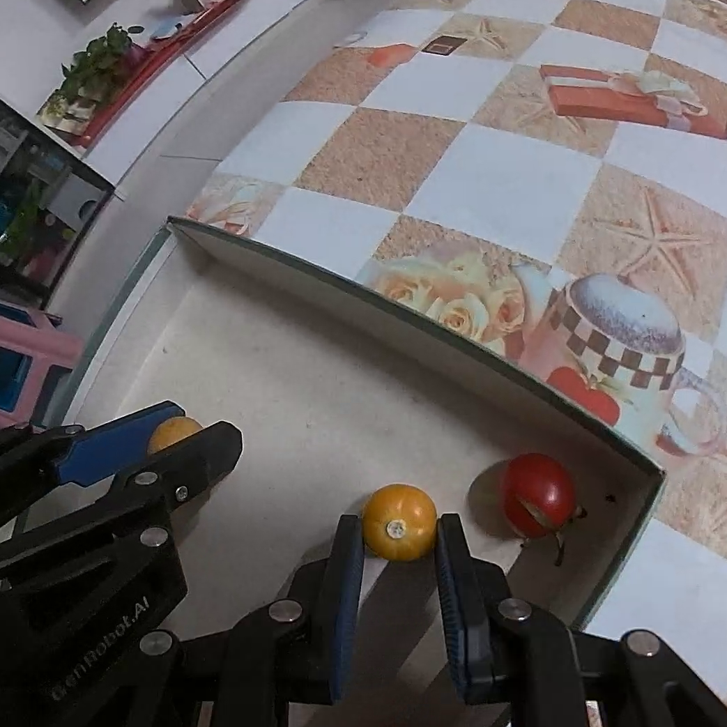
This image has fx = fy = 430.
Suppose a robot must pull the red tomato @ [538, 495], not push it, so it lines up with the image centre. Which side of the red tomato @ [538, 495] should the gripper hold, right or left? left
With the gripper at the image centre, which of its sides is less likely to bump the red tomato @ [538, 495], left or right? left
